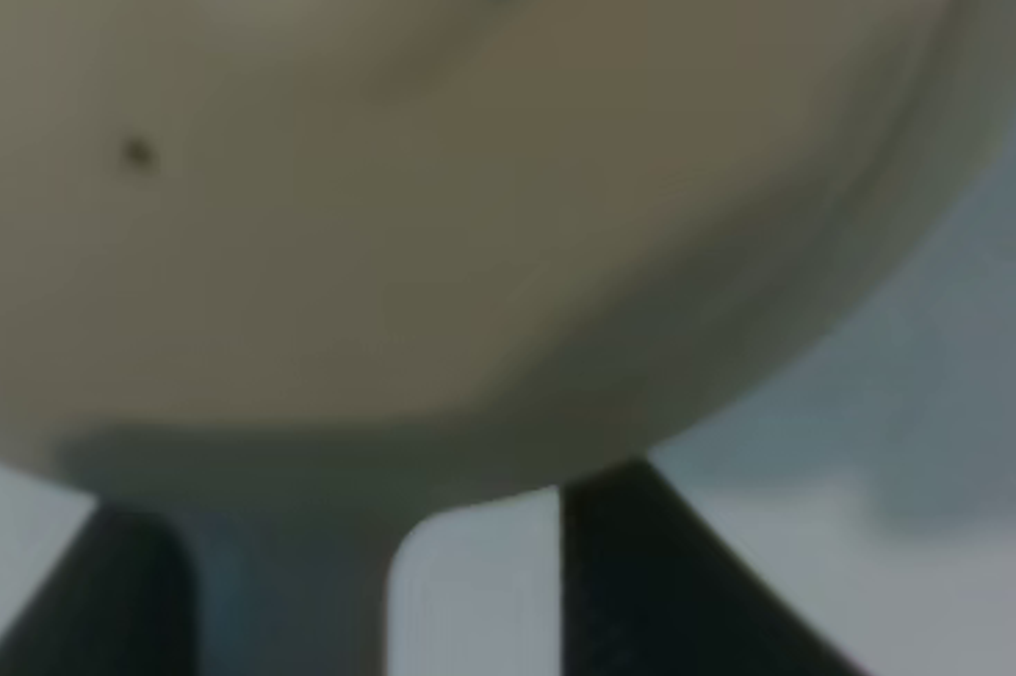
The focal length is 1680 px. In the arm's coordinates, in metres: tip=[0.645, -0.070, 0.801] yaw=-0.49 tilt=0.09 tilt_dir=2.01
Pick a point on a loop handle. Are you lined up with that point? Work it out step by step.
Loop handle: at (294, 644)
Where the gripper would land: (334, 536)
Offset right in the picture ≈ -0.002 m
Offset up in the picture ≈ 0.007 m (measured parallel to the ground, though from here the point appears below the landing spot)
Picture right, in the arm's axes = (cos(yaw), sin(yaw)) = (cos(-0.49), sin(-0.49)) = (0.882, -0.471)
Picture up, in the arm's axes = (-sin(yaw), cos(yaw)) = (0.471, 0.882)
Move = offset right · picture right + offset up · picture up = -0.002 · (0.882, -0.471) + 0.007 · (0.471, 0.882) = (0.002, 0.007) m
Target = tip + move = (0.645, -0.070) + (0.002, 0.007) = (0.647, -0.063) m
Length of the move = √(0.002² + 0.007²) = 0.007 m
Lined up (within 0.02 m)? 0.007 < 0.02, so yes
